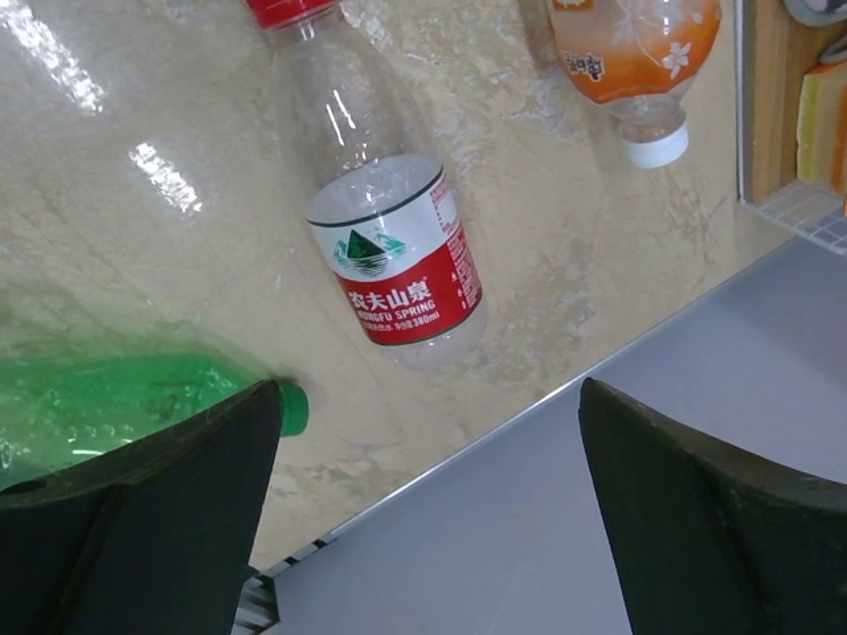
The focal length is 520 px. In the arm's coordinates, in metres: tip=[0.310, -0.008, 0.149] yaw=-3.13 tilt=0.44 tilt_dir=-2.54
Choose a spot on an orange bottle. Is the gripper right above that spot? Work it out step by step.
Orange bottle: at (633, 53)
Where the gripper would land: (356, 255)
Offset right in the image ≈ 0.116 m
Offset up in the image ≈ 0.069 m
Image right, in the arm's axes = (cos(yaw), sin(yaw)) = (cos(-3.13), sin(-3.13)) = (-1.000, -0.012)
Image up, in the arm's axes = (-sin(yaw), cos(yaw)) = (0.012, -1.000)
Move = offset right × image right + offset up × image up = 0.116 × (-1.000, -0.012) + 0.069 × (0.012, -1.000) = (-0.115, -0.070) m
Goal = tip + move = (0.310, -0.008) + (-0.115, -0.070) = (0.195, -0.078) m
Length of the move = √((-0.115)² + (-0.070)²) = 0.135 m
Lined up (within 0.02 m)? 0.135 ≥ 0.02, so no
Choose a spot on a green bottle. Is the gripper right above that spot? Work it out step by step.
Green bottle: at (66, 413)
Where the gripper would land: (356, 255)
Offset right in the image ≈ -0.129 m
Offset up in the image ≈ -0.058 m
Image right, in the arm's axes = (cos(yaw), sin(yaw)) = (cos(-3.13), sin(-3.13)) = (-1.000, -0.012)
Image up, in the arm's axes = (-sin(yaw), cos(yaw)) = (0.012, -1.000)
Move = offset right × image right + offset up × image up = -0.129 × (-1.000, -0.012) + (-0.058) × (0.012, -1.000) = (0.128, 0.060) m
Goal = tip + move = (0.310, -0.008) + (0.128, 0.060) = (0.438, 0.052) m
Length of the move = √(0.128² + 0.060²) = 0.141 m
Lined up (within 0.02 m)? 0.141 ≥ 0.02, so no
